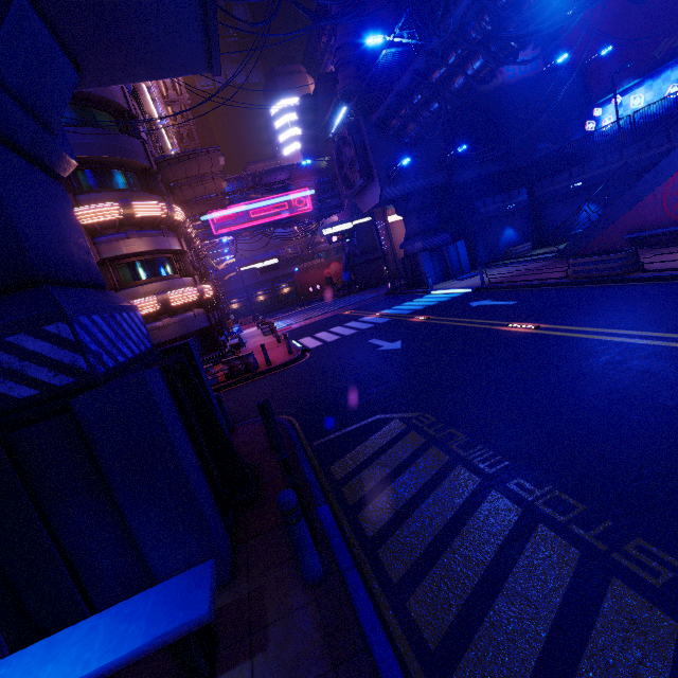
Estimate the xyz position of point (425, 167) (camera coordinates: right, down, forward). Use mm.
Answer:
(6435, -12751, 25266)

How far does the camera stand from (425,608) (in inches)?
130

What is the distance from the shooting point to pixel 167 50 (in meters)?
5.62

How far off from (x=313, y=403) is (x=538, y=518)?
260 inches

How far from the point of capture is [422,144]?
25016 mm

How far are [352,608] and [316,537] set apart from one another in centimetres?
114

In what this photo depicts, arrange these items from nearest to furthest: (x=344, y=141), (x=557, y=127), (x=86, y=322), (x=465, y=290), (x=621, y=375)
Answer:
1. (x=86, y=322)
2. (x=621, y=375)
3. (x=465, y=290)
4. (x=344, y=141)
5. (x=557, y=127)

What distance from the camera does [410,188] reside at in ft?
83.9

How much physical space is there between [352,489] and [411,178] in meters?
24.8

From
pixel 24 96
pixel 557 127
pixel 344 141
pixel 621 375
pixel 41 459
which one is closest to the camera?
pixel 41 459

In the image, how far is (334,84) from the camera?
42875 millimetres

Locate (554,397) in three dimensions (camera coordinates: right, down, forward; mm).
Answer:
(3987, 1087, 6270)

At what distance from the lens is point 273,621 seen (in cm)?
344

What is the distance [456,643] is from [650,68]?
37.7 metres

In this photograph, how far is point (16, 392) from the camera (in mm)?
3725

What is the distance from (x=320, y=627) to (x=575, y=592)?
7.76 feet

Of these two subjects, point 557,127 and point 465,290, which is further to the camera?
point 557,127

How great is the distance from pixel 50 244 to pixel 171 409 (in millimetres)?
2845

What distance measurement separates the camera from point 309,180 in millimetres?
41844

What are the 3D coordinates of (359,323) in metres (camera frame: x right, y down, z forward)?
(1.26, -0.94, 20.66)

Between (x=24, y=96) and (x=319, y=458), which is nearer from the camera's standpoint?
(x=24, y=96)

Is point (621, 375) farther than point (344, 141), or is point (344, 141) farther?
point (344, 141)

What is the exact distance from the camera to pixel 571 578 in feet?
10.4
